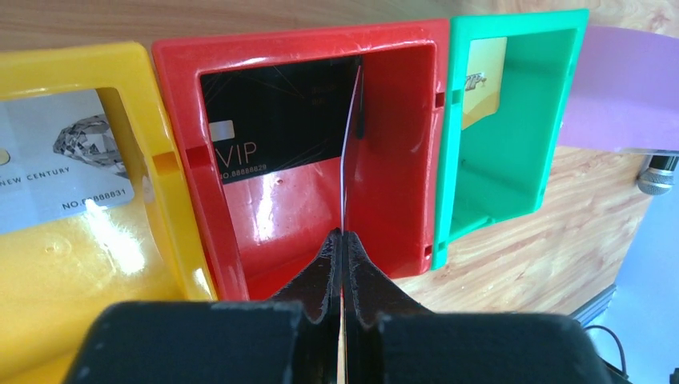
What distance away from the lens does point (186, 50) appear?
99 millimetres

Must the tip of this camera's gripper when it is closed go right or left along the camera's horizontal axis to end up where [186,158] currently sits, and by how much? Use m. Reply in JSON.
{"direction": "left", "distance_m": 0.050}

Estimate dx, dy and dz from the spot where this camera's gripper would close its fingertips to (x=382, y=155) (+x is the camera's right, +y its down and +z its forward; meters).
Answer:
(0.023, -0.041, 0.052)

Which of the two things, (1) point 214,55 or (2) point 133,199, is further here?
(2) point 133,199

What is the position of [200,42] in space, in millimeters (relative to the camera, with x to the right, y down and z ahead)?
(-43, -45, 101)

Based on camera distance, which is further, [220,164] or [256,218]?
[256,218]

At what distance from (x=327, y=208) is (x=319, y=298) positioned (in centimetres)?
17.4

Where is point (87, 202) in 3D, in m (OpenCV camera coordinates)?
(-0.119, 0.003, 0.157)

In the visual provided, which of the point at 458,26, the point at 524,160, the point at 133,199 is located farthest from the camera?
the point at 524,160

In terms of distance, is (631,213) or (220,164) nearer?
(220,164)

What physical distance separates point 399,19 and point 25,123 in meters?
0.206

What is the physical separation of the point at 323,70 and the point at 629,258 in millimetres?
1001

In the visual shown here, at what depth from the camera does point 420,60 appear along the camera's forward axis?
157mm

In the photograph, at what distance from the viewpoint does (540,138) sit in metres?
0.244

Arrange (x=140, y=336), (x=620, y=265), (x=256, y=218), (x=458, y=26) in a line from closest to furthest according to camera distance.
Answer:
(x=140, y=336)
(x=458, y=26)
(x=256, y=218)
(x=620, y=265)

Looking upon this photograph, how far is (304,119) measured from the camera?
6.99 inches

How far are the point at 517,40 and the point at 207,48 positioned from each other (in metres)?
0.213

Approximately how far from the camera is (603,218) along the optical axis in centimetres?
62.0

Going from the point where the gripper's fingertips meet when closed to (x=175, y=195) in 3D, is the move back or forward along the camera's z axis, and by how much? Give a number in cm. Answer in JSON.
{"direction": "back", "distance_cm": 3.4}

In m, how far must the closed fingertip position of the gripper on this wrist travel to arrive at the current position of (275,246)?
0.101

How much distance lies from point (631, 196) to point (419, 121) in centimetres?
71.8

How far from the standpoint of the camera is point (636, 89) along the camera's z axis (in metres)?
0.288

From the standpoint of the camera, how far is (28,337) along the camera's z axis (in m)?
0.175

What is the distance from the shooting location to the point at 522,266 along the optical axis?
497mm

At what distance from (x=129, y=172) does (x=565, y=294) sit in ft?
2.507

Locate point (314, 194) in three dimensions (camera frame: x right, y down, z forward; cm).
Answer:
(-2.2, 0.0, 24.0)

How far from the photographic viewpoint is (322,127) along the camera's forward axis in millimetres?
184
